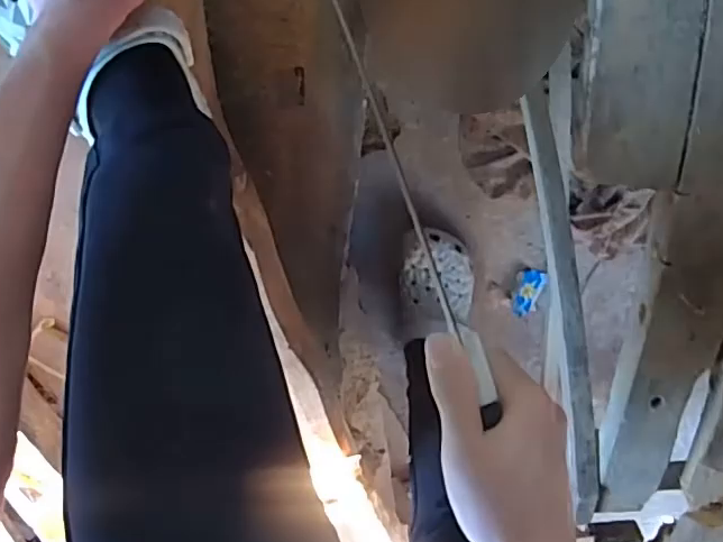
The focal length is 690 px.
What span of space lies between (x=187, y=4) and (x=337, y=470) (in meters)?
0.620

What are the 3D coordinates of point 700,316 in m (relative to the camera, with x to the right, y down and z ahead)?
(0.226, 0.025, 0.420)

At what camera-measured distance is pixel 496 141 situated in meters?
1.010

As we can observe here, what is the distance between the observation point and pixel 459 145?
102.4 cm

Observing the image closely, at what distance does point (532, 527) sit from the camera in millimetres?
334

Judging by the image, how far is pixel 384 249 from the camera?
1077mm

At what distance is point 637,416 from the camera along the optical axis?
1.537ft

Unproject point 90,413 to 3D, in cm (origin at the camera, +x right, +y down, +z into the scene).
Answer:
(-11.6, 5.8, 27.4)

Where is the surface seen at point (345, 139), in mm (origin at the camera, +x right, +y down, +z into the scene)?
(-17, -143, 741)

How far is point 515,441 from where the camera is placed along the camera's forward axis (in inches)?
13.65

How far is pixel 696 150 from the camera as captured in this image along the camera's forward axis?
361mm

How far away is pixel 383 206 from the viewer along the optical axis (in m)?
1.059

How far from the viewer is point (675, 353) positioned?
0.439 m
